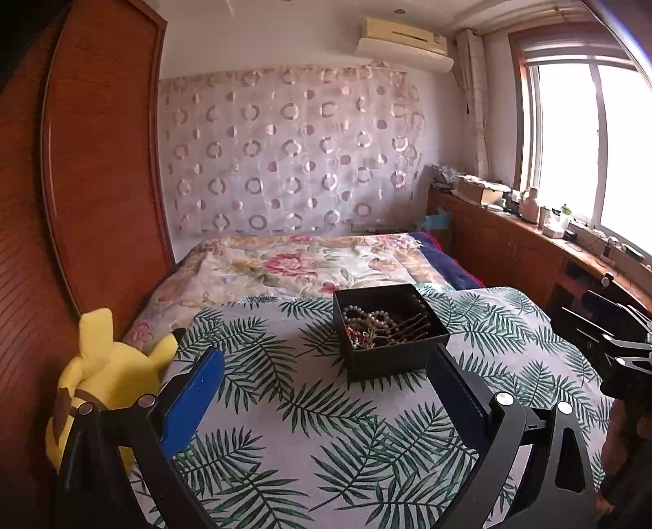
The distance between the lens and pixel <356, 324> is 37.0 centimetres.
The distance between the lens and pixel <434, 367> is 10.0 centimetres.
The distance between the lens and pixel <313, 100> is 168.0 centimetres.
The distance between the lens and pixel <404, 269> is 117.9 centimetres.
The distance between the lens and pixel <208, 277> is 101.8 centimetres.
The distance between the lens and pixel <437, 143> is 195.9 centimetres.
